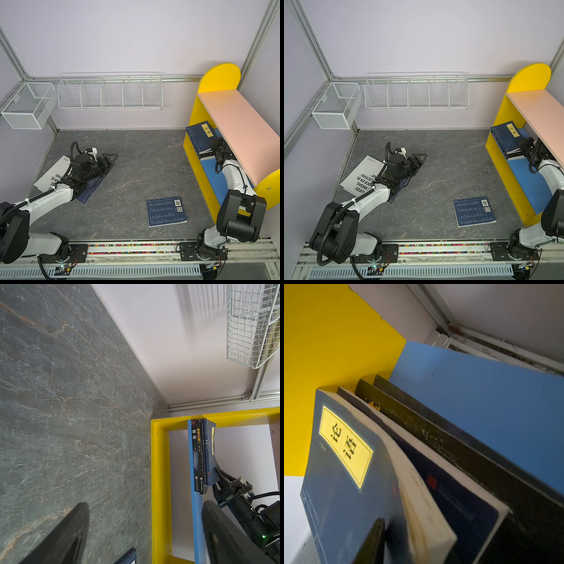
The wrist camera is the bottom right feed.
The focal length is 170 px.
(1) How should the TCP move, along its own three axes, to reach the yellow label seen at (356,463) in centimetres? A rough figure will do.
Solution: Left by 3 centimetres / up by 1 centimetre / forward by 4 centimetres
